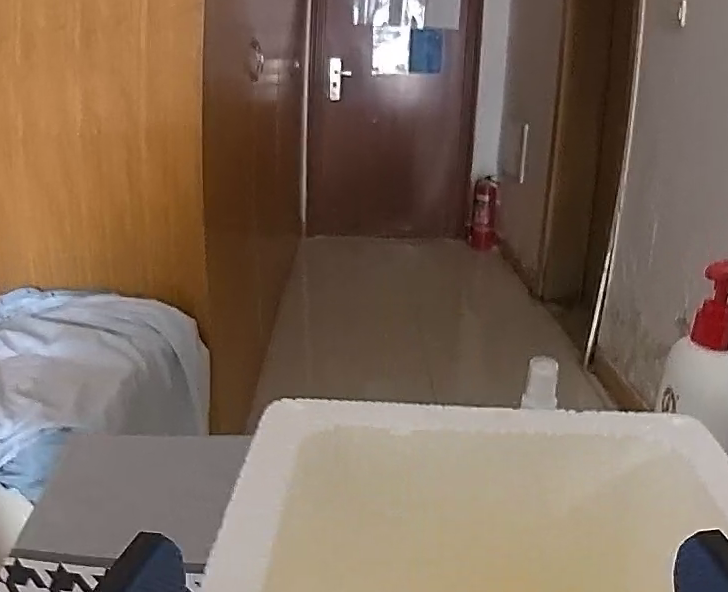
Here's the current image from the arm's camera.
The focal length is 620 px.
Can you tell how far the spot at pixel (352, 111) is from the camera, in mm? It's 3657 millimetres away.
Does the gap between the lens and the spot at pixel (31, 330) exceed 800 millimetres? yes
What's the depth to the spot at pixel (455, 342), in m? I'd say 2.458 metres.
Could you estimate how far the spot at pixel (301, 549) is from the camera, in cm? Depth: 18.6 centimetres.
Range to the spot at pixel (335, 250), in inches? Close to 142.9 inches.
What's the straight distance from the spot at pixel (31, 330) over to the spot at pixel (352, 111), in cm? roughly 280.0 centimetres
